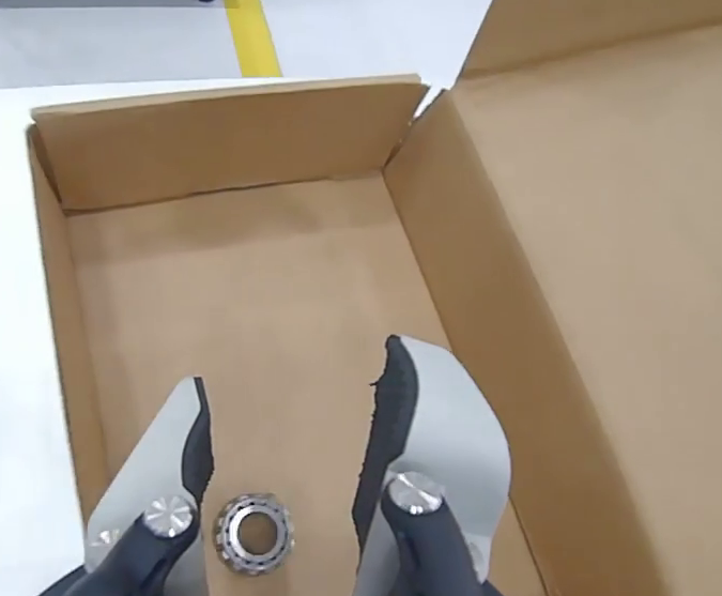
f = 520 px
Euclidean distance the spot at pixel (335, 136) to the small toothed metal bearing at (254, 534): 220 millimeters
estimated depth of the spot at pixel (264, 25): 1310 millimeters
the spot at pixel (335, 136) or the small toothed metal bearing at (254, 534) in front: the small toothed metal bearing at (254, 534)
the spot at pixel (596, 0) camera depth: 292 millimeters
